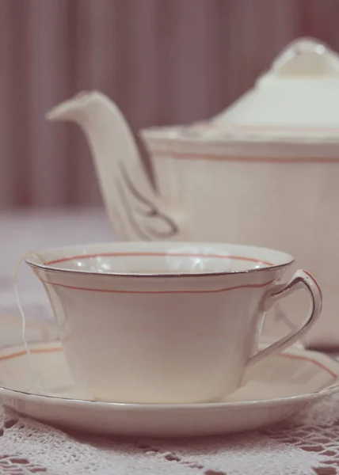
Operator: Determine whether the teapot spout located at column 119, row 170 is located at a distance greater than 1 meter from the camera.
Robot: No
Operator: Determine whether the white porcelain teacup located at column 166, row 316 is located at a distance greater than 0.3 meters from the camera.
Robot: Yes
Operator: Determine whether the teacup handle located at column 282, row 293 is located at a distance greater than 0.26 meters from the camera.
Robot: Yes
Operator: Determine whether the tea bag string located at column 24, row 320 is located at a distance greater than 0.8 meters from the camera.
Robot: No
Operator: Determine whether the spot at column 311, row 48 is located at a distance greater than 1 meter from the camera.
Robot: No
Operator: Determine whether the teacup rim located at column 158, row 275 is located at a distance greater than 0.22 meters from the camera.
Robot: Yes
